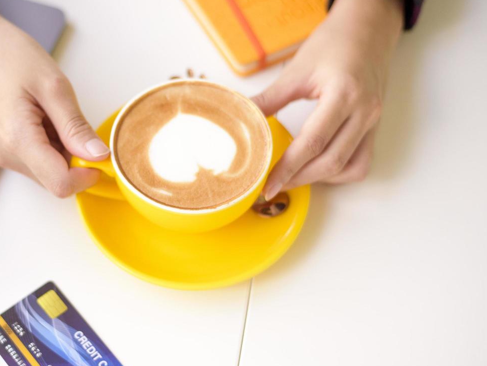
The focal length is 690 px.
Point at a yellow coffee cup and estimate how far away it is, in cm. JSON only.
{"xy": [171, 212], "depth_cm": 41.3}
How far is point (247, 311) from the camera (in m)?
0.440
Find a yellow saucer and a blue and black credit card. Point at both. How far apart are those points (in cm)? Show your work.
Yellow saucer: pixel (192, 248), depth ≈ 45.0 cm
Blue and black credit card: pixel (56, 356), depth ≈ 42.6 cm
Difference in the image plane ≈ 10.7 cm
Depth difference = 45.0 - 42.6 = 2.4 cm
Straight-line distance = sqrt(difference in the image plane^2 + depth difference^2) = sqrt(10.7^2 + 2.4^2) = 11.0 cm
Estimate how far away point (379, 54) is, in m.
0.484
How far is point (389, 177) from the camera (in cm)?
47.6
